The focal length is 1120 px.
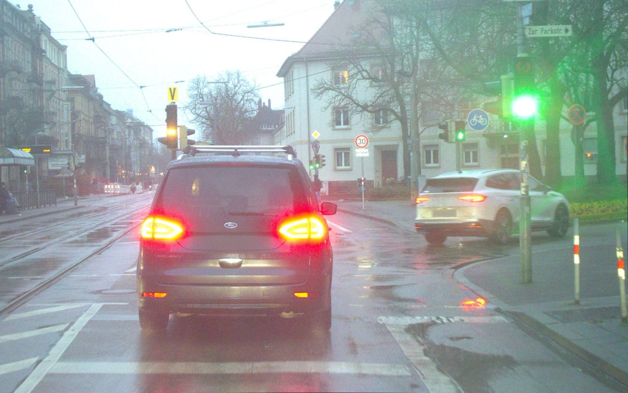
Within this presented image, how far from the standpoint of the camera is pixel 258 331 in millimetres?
9629

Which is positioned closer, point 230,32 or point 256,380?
point 256,380

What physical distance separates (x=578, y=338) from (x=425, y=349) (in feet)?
4.63

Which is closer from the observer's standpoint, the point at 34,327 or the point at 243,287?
the point at 243,287

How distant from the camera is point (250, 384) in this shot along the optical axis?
31.3 feet

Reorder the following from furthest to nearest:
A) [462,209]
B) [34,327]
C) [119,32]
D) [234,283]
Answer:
[119,32] > [462,209] > [34,327] > [234,283]

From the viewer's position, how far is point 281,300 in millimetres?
9592

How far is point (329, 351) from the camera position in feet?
31.9

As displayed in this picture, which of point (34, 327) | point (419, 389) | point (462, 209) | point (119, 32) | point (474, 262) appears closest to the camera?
point (419, 389)

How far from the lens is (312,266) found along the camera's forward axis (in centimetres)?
968

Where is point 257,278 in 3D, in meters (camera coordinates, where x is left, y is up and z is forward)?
(0.47, -0.74, 9.66)

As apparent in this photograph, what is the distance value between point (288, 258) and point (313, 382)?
42.3 inches

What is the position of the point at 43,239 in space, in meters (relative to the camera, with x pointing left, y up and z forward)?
(6.42, -1.12, 26.78)

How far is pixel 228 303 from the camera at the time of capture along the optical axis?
9644 millimetres

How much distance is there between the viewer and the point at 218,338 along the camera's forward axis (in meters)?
9.72

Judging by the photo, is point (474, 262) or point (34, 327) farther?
point (474, 262)

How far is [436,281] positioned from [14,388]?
8.94 meters

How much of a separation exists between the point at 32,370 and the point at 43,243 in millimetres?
18387

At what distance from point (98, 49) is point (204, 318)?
19.1 metres

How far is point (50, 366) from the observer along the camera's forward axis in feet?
29.8

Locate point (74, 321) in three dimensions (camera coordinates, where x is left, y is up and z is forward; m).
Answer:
(2.45, -1.32, 11.57)

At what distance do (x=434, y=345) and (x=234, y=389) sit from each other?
78.2 inches

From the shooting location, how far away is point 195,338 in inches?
377
